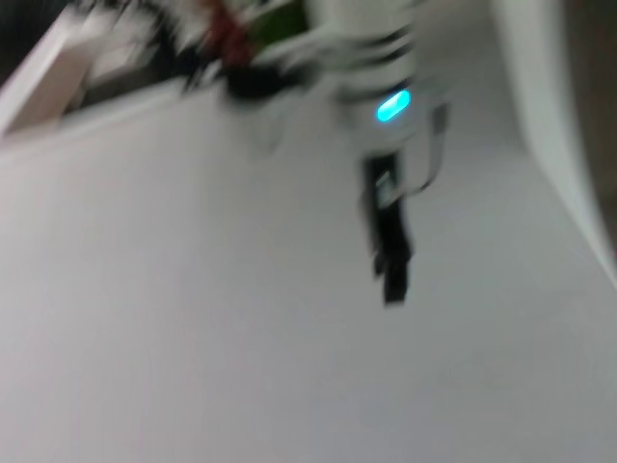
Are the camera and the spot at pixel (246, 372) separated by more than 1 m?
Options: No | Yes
No
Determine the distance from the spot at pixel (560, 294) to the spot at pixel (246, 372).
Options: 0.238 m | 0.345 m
0.345 m
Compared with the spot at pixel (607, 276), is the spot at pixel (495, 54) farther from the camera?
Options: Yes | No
Yes
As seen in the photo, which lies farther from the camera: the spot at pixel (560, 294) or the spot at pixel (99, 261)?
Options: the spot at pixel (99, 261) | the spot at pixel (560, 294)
the spot at pixel (99, 261)
